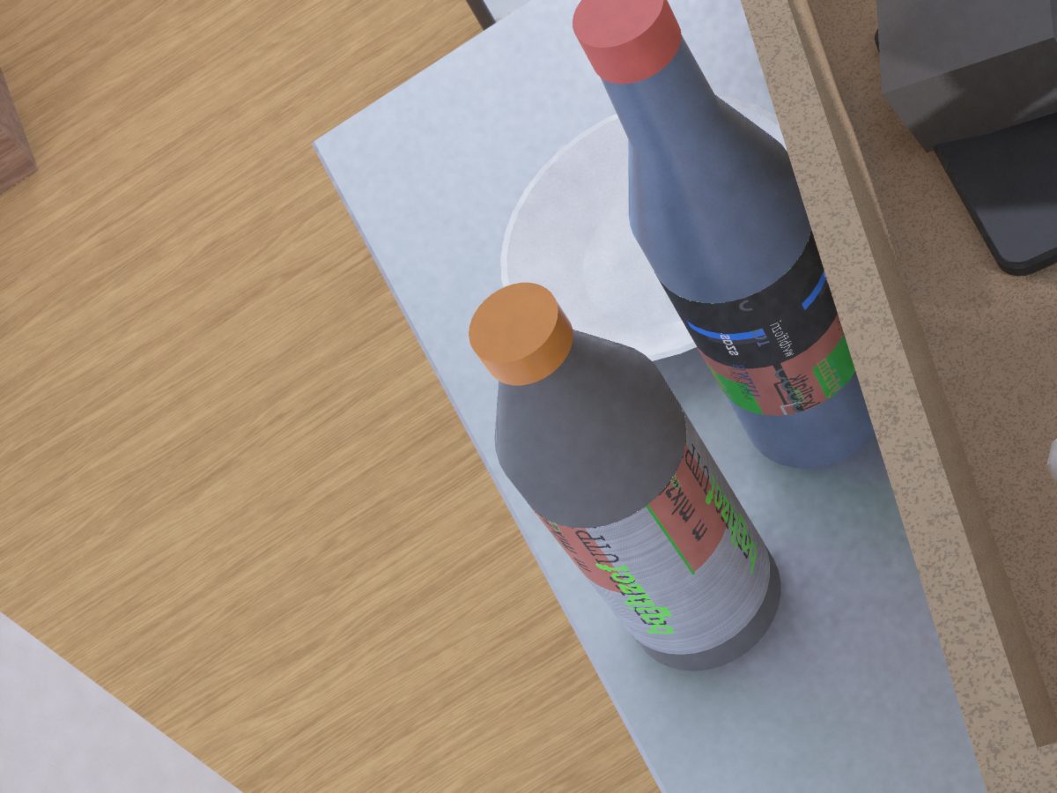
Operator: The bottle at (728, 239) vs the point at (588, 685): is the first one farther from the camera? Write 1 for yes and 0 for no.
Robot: 0
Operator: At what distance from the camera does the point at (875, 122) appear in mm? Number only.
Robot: 823
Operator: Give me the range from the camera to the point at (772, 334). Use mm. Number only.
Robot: 673
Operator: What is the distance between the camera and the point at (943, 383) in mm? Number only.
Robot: 738
